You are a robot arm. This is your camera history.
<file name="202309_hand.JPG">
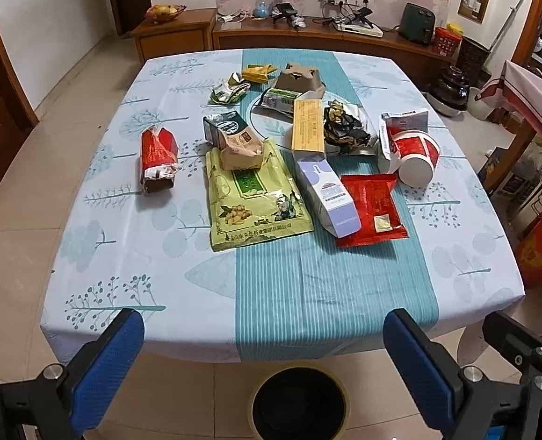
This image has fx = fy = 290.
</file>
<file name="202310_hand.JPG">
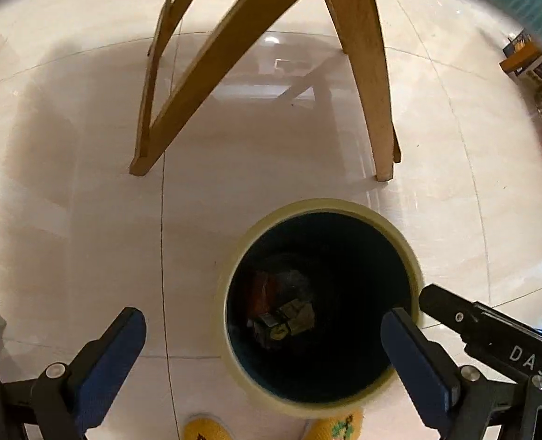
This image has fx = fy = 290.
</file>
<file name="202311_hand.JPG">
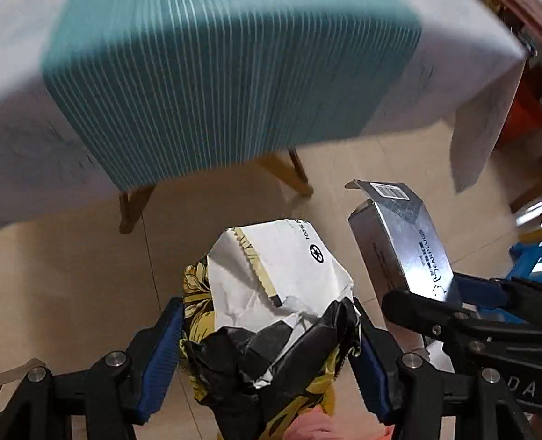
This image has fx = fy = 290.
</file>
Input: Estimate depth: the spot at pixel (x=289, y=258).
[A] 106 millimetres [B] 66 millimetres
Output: A
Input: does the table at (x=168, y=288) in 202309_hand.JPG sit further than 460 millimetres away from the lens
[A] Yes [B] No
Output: B
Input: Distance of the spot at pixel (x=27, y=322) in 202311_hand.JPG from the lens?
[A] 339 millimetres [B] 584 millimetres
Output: B
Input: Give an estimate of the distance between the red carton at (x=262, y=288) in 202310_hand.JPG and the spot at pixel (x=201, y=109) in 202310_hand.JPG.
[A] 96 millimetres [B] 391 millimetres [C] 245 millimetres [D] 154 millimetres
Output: B
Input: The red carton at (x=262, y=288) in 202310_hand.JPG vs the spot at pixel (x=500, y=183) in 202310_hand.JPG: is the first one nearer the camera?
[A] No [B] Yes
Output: B
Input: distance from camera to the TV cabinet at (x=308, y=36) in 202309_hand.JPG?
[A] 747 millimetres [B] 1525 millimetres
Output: B
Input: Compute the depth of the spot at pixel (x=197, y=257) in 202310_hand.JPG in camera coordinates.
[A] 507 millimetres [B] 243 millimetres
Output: A
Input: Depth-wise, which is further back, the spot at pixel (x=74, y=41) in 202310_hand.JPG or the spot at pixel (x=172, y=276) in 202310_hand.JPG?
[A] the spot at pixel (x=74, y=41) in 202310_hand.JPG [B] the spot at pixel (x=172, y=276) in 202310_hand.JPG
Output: A
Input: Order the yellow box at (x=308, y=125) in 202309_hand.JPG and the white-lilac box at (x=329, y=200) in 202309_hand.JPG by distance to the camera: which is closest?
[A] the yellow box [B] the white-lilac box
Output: B
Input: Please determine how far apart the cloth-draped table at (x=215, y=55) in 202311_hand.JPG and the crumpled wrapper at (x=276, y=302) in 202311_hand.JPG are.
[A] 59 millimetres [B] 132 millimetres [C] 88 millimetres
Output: B
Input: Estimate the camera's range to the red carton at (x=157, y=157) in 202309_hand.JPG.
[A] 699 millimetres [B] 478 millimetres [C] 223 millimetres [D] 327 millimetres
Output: D
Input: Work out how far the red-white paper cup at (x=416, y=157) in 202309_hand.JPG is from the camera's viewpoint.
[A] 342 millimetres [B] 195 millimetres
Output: A
